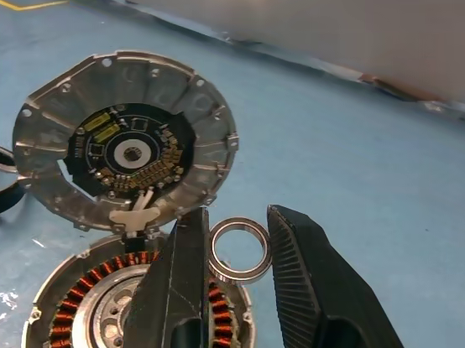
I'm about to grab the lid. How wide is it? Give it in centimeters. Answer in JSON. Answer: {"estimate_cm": 9.2}
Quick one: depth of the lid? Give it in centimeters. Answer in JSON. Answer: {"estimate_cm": 14.5}
